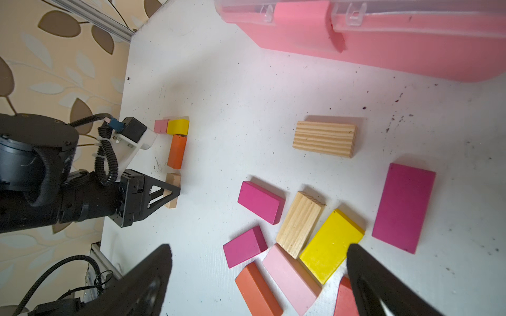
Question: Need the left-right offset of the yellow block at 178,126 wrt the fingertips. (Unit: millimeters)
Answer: Left: 157 millimeters

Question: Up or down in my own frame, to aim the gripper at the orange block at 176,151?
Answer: Down

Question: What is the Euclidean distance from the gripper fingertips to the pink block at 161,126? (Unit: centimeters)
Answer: 37.4 centimeters

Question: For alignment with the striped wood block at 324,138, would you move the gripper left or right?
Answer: Right

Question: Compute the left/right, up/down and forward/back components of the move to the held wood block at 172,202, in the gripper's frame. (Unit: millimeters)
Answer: Left: 160 millimeters, then down: 134 millimeters, then forward: 197 millimeters

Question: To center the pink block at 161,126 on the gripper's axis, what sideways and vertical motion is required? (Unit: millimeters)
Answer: Left: 209 millimeters, then down: 32 millimeters

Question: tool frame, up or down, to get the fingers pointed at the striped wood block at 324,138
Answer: Up

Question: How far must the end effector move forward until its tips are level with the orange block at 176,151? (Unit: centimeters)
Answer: 24.3 centimeters

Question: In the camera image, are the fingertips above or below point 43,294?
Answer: Above

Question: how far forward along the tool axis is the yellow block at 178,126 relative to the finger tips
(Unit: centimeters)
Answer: 27.4 centimeters

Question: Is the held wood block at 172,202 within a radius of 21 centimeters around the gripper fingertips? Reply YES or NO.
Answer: NO

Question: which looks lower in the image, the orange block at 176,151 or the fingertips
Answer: The fingertips

